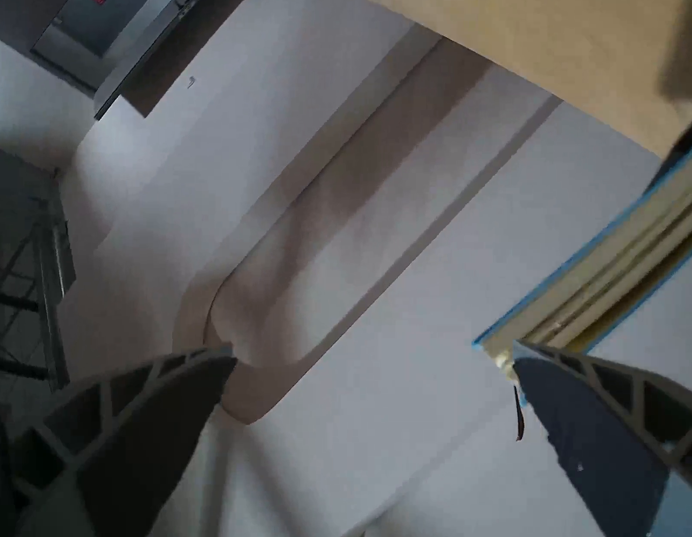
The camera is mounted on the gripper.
- Distance (pixel (211, 193), pixel (557, 52)) (m): 1.95
- pixel (316, 350) camera depth (m): 1.77
- Distance (pixel (316, 350), pixel (260, 83)) (m): 1.41
- front-most of pixel (503, 36), pixel (428, 137): pixel (503, 36)
- lens-to-pixel (557, 52) distance (m): 0.38
- pixel (503, 36) distance from pixel (233, 127) (m): 1.95
- range to pixel (211, 193) (m): 2.11
